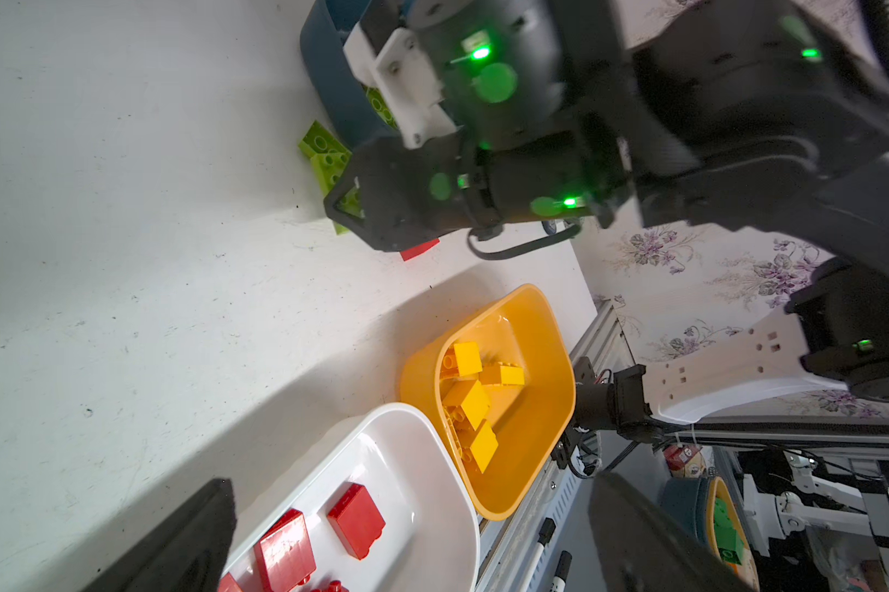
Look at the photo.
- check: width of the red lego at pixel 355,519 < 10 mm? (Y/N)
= N.
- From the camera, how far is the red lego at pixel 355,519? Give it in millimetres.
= 287
